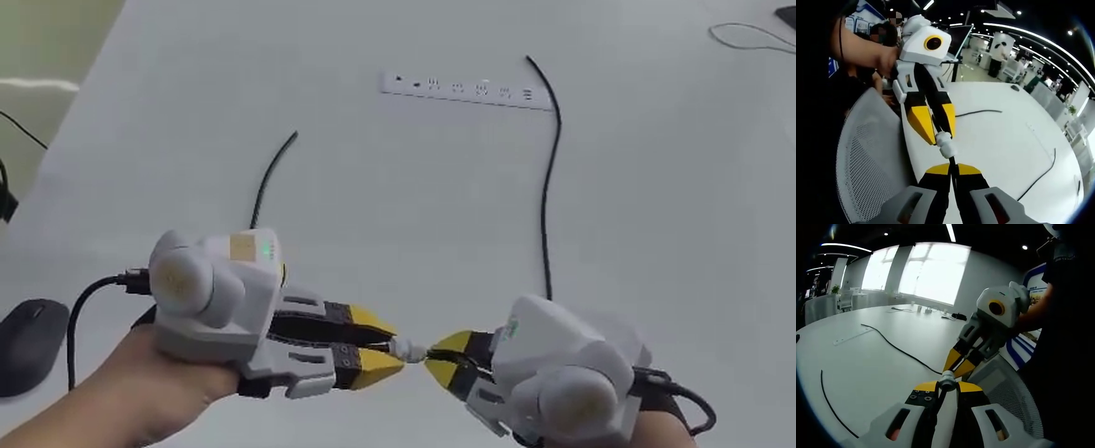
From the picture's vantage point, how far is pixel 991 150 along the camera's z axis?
0.308m

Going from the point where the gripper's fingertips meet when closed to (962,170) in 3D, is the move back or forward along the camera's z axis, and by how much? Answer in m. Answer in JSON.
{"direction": "back", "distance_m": 0.038}

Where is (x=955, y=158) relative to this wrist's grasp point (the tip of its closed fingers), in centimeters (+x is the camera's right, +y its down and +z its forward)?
(1.3, 6.4, 14.9)

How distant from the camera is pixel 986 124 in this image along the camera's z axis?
39.6 centimetres

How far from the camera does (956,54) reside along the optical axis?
1.570 ft

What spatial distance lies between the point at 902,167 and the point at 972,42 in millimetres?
6073

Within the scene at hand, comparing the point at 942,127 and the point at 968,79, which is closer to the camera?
the point at 942,127

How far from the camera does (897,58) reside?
0.131 m

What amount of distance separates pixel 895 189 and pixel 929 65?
286 millimetres

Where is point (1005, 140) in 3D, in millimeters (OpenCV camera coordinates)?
(225, 98, 347)

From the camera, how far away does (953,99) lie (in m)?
0.482

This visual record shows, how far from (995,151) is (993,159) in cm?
3.5

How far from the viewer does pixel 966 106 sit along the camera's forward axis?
0.460m

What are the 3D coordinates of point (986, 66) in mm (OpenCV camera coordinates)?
(1538, -2048, 3555)

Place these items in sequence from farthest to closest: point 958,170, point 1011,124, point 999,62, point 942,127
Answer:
point 999,62 → point 1011,124 → point 942,127 → point 958,170

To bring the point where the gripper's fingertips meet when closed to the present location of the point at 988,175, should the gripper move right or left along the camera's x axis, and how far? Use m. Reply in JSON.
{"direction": "right", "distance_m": 0.113}

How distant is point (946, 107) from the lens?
0.455ft

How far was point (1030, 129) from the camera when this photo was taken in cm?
42.1

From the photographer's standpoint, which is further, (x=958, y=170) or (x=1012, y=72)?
(x=1012, y=72)

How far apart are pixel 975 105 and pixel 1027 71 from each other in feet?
18.517

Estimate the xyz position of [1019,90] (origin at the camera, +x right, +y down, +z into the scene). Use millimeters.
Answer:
(682, -250, 780)

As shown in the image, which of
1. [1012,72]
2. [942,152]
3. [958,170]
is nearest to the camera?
[958,170]

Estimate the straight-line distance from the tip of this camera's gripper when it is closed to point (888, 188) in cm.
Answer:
18.0

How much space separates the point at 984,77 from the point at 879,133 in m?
3.447

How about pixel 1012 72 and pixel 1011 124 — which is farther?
pixel 1012 72

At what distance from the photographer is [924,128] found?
0.109 m

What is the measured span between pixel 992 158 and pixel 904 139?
0.304 m
